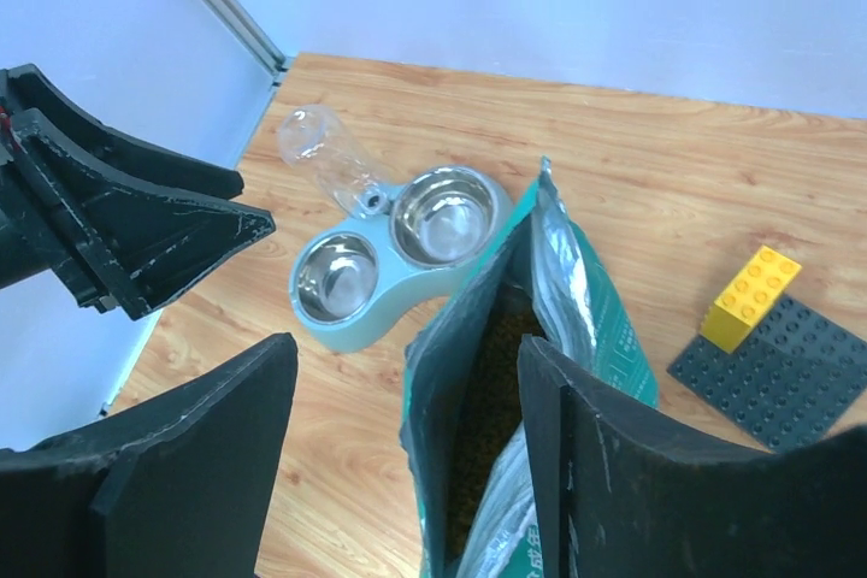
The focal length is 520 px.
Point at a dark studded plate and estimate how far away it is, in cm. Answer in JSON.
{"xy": [785, 384], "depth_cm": 46.5}
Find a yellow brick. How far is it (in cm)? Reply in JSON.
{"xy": [739, 307], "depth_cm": 41.1}
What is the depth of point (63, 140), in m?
0.208
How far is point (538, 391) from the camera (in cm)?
11.6
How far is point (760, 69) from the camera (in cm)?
51.9
